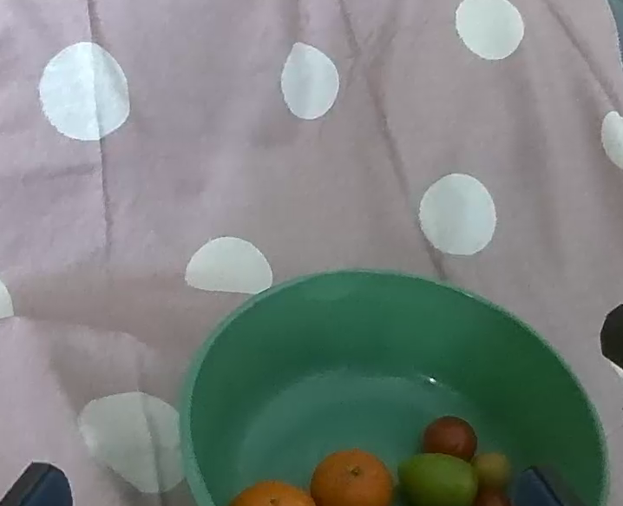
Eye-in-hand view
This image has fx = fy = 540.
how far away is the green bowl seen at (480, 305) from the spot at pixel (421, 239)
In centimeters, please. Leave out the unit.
14.5
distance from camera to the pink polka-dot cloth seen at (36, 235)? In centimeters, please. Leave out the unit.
35.6
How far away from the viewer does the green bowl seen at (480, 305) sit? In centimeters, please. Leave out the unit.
29.9
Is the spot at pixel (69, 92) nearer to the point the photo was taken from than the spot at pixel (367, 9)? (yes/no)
yes
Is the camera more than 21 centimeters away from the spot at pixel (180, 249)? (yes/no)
yes
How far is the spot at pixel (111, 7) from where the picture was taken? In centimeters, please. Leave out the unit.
32.2
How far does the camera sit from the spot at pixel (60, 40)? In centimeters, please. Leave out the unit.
31.0
